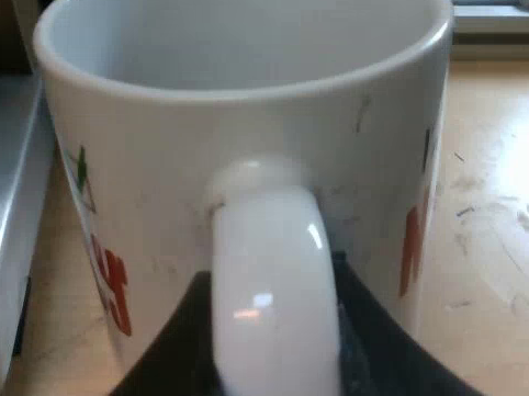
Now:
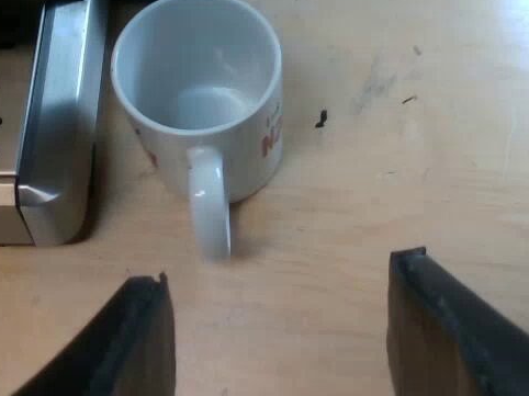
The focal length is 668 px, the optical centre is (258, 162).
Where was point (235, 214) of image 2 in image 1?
hidden
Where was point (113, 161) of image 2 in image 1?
[57, 299]
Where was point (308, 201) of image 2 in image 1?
hidden
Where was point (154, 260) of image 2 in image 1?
out of view
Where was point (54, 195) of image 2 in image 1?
out of view
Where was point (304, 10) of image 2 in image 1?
hidden
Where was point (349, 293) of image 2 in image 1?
out of view
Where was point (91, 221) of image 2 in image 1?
[17, 389]
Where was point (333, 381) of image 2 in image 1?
out of view
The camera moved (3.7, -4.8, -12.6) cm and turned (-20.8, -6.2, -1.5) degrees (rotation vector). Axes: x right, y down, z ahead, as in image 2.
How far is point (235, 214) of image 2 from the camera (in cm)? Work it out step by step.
Match in image 1: hidden, so can't triangulate
Depth by eye ≈ 38.8 cm
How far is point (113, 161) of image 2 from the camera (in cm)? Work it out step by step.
Match in image 1: (57, 299)
Lens distortion: small
Without the rotation = (57, 299) rotated by (20.8, 6.2, 1.5) degrees = (135, 49)
Disparity in y = 49 − 161 = -112 px
Pixels from centre = 49 − 162 = -113 px
Depth = (focal length × move down − pixels from centre × move ahead) / disparity = (668 × (-4.8) − (-113) × (-12.6)) / (-112) = (-3206.4 − 1423.8) / (-112) = -4630.2 / (-112) = 41.3 cm
